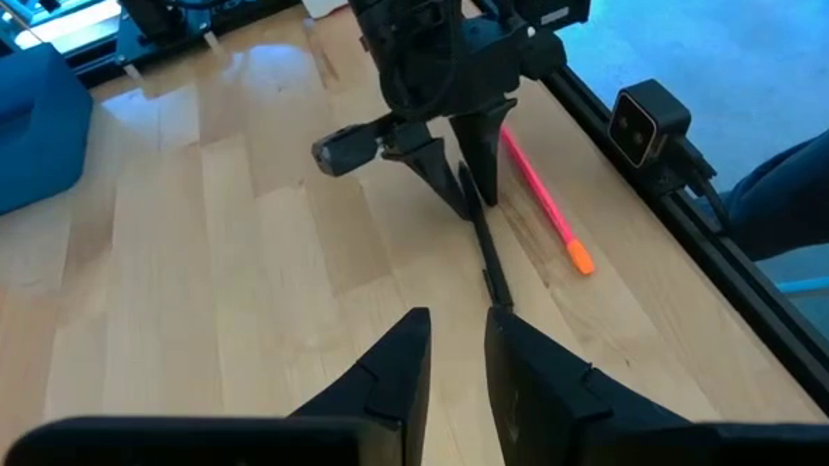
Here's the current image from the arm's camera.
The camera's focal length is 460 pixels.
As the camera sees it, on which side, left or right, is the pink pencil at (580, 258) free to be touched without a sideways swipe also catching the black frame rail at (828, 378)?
left
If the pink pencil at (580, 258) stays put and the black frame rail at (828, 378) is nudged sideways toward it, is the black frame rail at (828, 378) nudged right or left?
left
